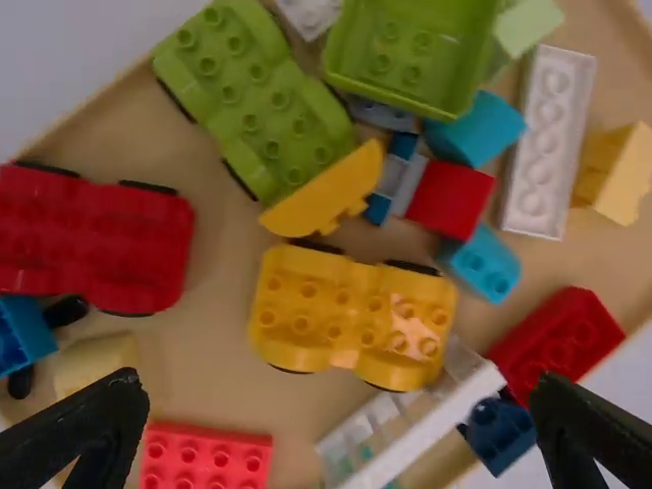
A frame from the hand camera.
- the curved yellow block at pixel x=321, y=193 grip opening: 0.021 meters
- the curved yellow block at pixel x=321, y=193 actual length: 0.056 meters
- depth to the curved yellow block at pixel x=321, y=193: 0.178 meters
